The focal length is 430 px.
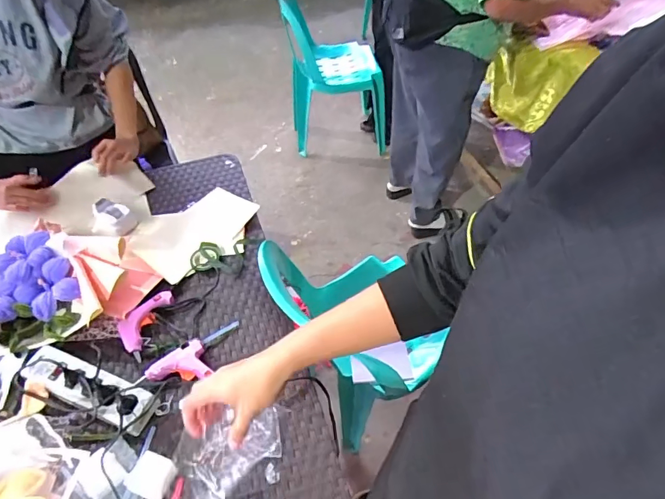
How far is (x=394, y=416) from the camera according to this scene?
1.339 m

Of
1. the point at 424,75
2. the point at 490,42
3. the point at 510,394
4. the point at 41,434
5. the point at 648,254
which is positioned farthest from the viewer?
the point at 424,75

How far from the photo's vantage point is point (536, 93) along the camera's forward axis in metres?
1.391

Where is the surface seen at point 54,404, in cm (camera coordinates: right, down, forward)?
(-45.6, 25.4, 70.5)

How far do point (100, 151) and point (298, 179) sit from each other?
111.1 centimetres

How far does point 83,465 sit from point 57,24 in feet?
2.913

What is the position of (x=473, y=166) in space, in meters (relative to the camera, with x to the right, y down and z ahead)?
(0.651, -0.381, 2.021)

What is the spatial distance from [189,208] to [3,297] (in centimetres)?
39.8

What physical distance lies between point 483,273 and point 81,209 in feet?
3.353

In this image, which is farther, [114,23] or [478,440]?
[114,23]

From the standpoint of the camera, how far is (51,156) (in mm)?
1076

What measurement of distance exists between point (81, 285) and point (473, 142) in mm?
2151

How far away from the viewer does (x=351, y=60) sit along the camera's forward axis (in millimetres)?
2090

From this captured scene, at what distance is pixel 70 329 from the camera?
77.2 cm

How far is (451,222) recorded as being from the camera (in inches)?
71.79

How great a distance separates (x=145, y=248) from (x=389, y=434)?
0.908m

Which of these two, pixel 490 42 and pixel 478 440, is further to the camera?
pixel 490 42

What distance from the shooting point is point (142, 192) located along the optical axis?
1.049 meters

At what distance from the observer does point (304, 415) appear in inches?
27.89

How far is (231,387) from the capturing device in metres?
0.460

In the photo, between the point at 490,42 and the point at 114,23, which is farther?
the point at 490,42

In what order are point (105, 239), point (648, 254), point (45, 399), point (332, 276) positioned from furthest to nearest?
point (332, 276) → point (105, 239) → point (45, 399) → point (648, 254)

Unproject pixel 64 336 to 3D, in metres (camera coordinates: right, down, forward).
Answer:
(-0.478, 0.156, 0.768)
